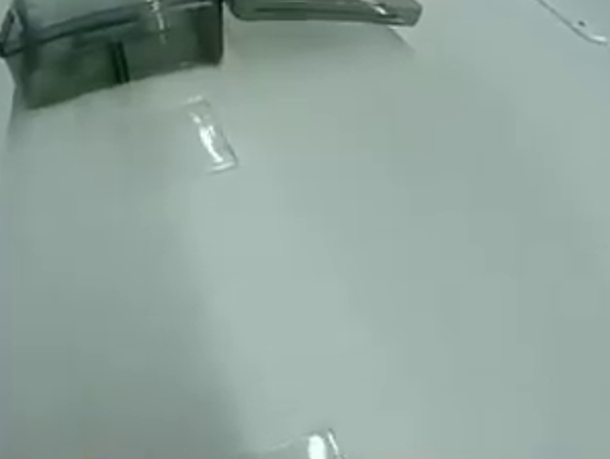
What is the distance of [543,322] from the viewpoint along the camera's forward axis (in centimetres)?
15.6

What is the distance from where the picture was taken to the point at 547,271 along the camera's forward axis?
0.559 ft

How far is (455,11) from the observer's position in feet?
1.028

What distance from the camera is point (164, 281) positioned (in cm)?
14.7

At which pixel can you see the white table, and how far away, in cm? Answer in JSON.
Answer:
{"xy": [537, 210], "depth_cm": 19.1}

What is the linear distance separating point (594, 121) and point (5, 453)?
14.87 inches

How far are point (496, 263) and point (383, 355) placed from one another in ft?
0.220

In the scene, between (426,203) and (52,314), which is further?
(426,203)

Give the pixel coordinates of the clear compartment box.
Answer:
[111, 11]

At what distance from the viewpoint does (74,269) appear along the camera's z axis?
145 millimetres

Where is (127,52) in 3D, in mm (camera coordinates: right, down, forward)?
(-85, -94, 194)

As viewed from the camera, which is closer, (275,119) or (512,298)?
(512,298)

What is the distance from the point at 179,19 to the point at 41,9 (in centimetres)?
8.2

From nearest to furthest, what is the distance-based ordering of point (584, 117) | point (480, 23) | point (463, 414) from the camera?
point (463, 414) < point (584, 117) < point (480, 23)

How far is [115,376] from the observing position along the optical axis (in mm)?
125

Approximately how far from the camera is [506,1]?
36.1 cm

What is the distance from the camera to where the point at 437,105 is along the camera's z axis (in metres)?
0.225

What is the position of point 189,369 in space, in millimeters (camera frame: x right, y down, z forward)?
(-37, 45, 130)

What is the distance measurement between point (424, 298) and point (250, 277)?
6.4cm
